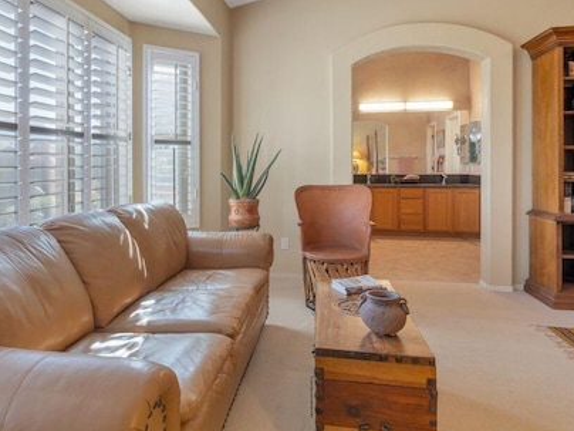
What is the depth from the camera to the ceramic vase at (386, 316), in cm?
162.6
